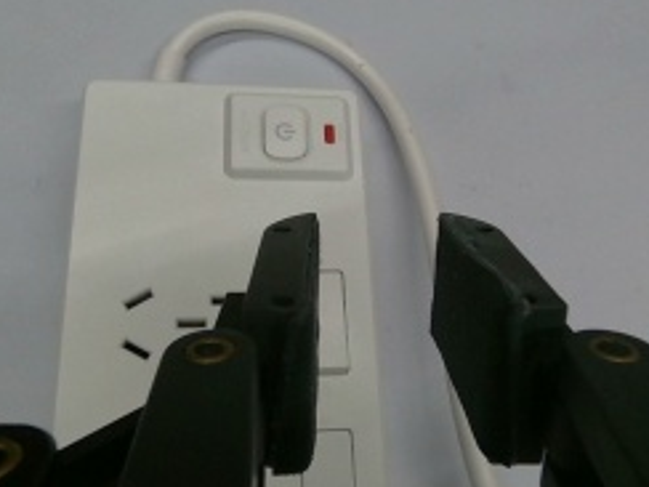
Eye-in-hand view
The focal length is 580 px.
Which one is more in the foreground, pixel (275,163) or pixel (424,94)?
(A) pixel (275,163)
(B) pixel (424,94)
A
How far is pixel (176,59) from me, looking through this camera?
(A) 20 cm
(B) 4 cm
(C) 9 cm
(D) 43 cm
A
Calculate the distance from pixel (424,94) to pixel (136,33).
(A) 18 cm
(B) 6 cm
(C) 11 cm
C
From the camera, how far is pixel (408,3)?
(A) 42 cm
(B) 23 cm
B
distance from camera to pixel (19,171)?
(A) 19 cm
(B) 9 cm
A
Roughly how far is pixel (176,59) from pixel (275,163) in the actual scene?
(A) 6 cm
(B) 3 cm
A
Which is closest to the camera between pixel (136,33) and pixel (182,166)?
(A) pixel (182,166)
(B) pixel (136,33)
A
